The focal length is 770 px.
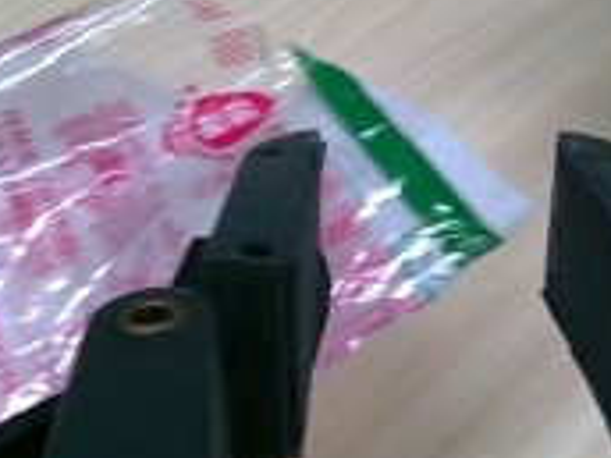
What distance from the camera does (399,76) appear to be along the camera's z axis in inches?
10.50

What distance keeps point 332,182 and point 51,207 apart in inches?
2.59

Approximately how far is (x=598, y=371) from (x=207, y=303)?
0.151 feet

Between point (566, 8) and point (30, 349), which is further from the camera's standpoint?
point (566, 8)

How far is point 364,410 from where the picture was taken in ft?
0.649

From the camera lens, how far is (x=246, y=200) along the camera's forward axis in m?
0.094

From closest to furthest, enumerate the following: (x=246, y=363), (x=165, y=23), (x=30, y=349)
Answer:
(x=246, y=363), (x=30, y=349), (x=165, y=23)

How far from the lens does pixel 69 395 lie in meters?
0.068

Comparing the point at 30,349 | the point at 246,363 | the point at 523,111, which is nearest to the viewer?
the point at 246,363

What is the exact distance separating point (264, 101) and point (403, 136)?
0.125ft

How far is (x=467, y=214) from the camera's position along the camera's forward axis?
169 millimetres

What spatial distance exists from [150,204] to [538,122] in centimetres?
13.9

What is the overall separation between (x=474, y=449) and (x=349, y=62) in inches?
5.53

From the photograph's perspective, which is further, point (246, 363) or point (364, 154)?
point (364, 154)

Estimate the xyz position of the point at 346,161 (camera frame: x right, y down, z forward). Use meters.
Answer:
(0.010, -0.016, 0.183)

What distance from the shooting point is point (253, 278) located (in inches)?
3.18

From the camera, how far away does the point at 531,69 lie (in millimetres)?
272

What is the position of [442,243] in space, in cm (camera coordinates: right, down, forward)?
(3.0, 0.3, 16.5)

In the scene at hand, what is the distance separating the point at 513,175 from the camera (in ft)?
0.794

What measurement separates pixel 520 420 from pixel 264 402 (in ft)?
0.428

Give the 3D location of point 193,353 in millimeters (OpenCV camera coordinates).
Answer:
(-10, 11, 72)

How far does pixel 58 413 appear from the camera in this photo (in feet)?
0.216

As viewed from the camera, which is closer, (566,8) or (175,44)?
(175,44)
